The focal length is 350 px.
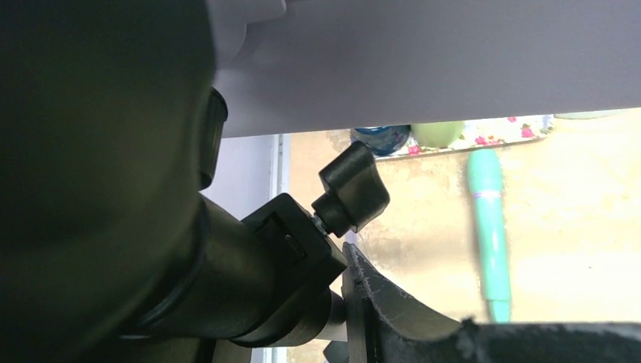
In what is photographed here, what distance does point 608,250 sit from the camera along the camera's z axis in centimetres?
42.8

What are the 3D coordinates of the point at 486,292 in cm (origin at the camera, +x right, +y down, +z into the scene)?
(21.3, 14.3, 44.0)

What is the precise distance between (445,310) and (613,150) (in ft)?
1.023

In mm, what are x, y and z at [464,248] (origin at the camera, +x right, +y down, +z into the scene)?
(203, 95, 484)

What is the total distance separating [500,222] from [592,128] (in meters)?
0.192

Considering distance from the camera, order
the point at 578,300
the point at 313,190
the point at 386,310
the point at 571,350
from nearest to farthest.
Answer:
the point at 571,350 → the point at 386,310 → the point at 578,300 → the point at 313,190

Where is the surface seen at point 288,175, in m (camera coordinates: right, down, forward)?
(-0.057, -0.010, 0.616)

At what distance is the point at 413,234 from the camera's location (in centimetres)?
51.3

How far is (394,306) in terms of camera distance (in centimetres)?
7.8

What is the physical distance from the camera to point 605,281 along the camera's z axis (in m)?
0.419

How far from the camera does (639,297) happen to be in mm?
404

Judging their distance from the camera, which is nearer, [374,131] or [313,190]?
[374,131]

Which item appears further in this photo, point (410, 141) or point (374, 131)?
point (410, 141)

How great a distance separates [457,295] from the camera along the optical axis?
1.542 feet

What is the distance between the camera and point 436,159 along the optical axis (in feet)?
1.753

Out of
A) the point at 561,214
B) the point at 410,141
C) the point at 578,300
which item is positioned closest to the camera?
the point at 578,300

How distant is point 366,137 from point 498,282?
0.261m

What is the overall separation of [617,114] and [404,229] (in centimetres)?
33.0

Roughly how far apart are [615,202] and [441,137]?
234mm

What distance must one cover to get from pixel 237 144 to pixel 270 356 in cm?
34.1

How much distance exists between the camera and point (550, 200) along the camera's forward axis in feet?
1.531

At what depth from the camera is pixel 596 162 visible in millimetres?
461

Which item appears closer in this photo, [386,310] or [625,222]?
[386,310]
